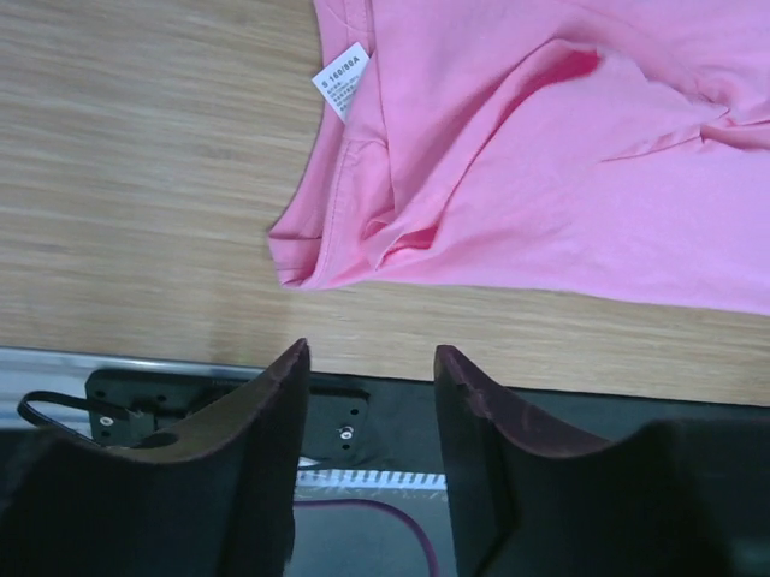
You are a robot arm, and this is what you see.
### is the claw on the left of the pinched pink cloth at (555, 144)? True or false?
true

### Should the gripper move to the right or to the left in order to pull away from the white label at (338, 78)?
right

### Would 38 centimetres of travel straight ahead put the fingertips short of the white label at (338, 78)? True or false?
false

